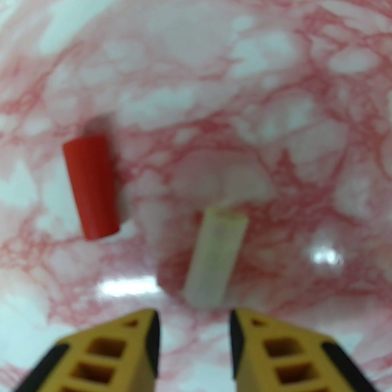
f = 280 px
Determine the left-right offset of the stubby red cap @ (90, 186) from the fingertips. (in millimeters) 41 millimeters left
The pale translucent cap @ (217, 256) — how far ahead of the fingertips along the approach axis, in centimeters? 1.8 centimeters
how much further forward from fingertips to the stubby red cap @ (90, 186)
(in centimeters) 2.9 centimeters
